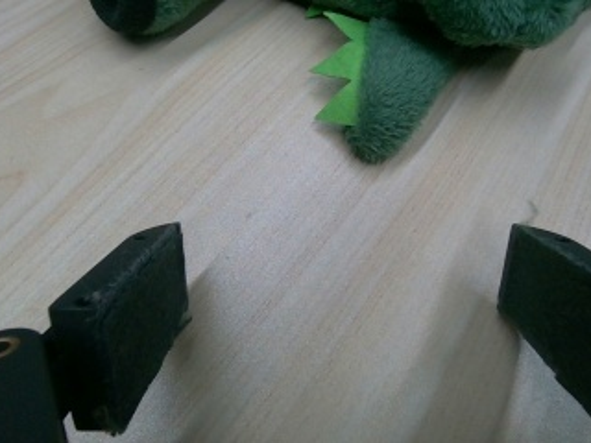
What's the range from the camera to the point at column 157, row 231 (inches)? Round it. Around 3in.
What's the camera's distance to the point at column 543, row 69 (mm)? The camera is 140mm from the point at column 543, row 69.
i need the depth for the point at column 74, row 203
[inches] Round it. Maybe 5in.
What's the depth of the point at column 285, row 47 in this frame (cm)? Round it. About 15cm.
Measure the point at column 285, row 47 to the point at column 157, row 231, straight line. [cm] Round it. 10cm or so.
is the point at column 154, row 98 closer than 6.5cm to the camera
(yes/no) No
